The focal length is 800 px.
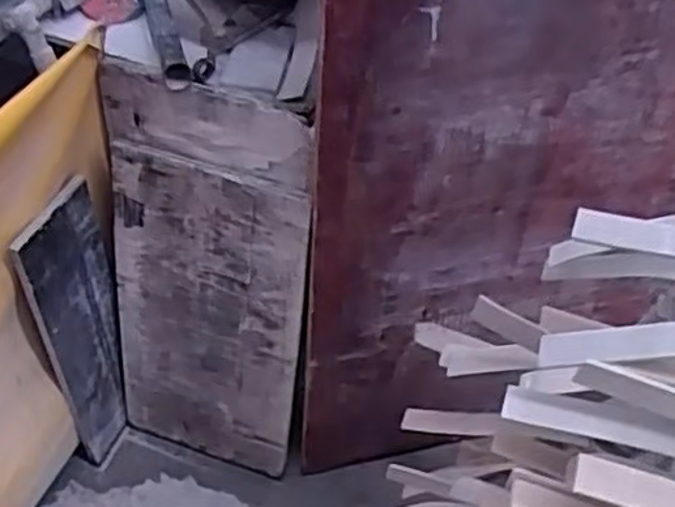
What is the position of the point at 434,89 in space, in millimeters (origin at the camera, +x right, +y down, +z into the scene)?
(122, -208, 1024)

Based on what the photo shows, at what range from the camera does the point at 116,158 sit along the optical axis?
3.775ft

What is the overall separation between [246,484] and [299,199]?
61.9 centimetres

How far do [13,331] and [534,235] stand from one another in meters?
0.785

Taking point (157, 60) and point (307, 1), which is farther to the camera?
point (307, 1)

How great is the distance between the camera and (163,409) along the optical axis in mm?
1431

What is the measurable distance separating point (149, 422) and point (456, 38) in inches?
35.00

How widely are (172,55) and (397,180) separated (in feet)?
1.170

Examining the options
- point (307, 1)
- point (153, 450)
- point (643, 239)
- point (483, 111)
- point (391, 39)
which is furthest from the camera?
point (153, 450)

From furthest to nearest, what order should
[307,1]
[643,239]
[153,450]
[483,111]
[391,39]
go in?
[153,450]
[307,1]
[483,111]
[391,39]
[643,239]

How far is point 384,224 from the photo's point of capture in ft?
3.775

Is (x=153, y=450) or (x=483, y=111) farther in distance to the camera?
(x=153, y=450)

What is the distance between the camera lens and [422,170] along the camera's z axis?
3.639ft

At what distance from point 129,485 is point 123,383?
18.0 centimetres

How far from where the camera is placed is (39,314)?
1.130m

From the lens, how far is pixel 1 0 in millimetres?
1057

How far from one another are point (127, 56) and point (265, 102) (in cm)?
22.5

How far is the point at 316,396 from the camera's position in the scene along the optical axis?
136.9cm

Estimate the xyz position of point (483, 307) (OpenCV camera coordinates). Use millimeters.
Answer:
(167, 62, 929)

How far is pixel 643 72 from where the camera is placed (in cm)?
110.7

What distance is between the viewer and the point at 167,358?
135.2 cm

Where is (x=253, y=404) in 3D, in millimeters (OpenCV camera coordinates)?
(-140, 253, 1341)

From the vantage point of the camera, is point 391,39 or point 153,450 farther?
point 153,450
